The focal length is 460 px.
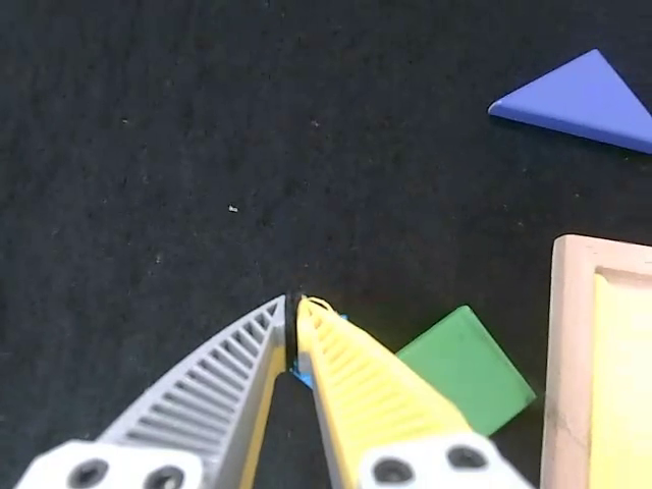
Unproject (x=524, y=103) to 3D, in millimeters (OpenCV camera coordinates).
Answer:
(76, -49, 170)

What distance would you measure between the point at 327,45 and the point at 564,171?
0.10 m

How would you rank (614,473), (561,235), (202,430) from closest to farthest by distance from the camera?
(202,430) → (614,473) → (561,235)

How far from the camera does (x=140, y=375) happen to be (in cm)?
15.1

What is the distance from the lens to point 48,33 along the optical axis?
18.4 cm

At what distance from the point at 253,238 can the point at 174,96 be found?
65 millimetres

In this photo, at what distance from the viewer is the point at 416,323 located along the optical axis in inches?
6.13

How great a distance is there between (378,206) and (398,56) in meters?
0.06

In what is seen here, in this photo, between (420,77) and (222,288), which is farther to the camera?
(420,77)

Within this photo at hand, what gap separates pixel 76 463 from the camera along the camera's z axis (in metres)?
0.07

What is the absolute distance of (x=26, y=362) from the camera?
0.15 m

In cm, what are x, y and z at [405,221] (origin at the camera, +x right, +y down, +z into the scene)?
(3.2, -0.6, 16.5)

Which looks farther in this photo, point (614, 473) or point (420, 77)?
point (420, 77)

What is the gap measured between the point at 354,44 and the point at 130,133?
0.09m

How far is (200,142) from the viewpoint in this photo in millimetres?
172

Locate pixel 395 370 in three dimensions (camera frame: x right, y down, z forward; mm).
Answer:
(17, 28, 99)

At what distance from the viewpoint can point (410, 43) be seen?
0.605 ft

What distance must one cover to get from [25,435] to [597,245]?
0.645ft

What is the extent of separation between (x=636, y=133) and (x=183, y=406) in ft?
0.57

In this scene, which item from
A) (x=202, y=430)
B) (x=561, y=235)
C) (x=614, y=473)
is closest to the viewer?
(x=202, y=430)

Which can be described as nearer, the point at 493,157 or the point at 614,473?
the point at 614,473

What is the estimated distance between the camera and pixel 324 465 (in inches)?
5.69

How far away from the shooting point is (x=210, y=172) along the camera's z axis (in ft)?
0.55
